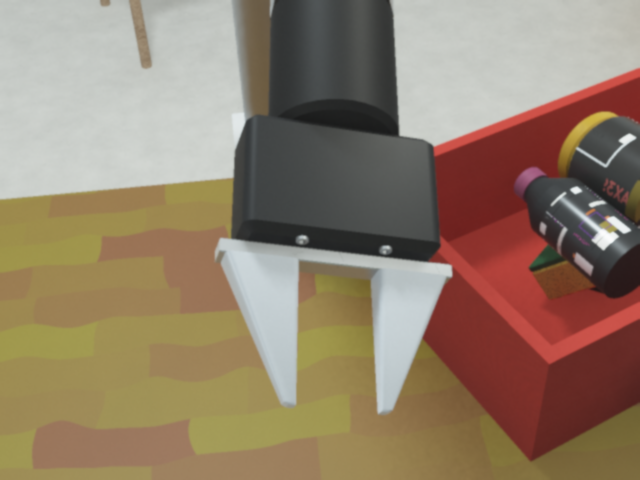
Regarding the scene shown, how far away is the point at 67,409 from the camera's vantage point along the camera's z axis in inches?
32.20

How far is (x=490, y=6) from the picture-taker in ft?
8.62

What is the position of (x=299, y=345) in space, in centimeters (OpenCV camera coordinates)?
(-1.9, 9.6, 86.2)

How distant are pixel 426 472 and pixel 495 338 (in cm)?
12.2

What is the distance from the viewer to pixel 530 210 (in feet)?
2.67

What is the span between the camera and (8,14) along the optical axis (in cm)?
269.8

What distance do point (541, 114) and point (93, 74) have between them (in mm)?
1753

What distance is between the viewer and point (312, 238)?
1.203 feet

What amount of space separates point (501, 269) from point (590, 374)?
0.21 meters

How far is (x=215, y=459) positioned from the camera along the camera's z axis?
0.77 metres

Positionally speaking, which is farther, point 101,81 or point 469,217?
point 101,81

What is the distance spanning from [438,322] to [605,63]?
1.76 meters

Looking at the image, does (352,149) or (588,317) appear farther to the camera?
(588,317)

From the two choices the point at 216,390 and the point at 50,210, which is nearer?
the point at 216,390

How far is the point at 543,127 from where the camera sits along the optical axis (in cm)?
92.3

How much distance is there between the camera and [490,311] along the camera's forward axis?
73.0cm

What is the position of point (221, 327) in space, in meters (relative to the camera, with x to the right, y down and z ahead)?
(-0.092, 0.082, 0.883)

